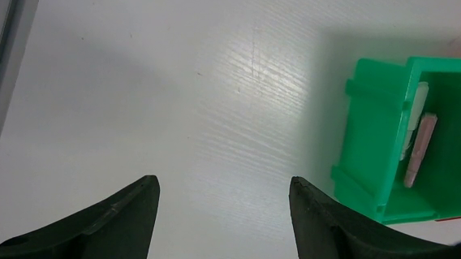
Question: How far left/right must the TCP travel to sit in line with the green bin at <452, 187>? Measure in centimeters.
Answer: From here, 21.8 centimeters right.

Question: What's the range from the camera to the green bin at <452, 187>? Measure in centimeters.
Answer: It's roughly 30.7 centimeters from the lens.

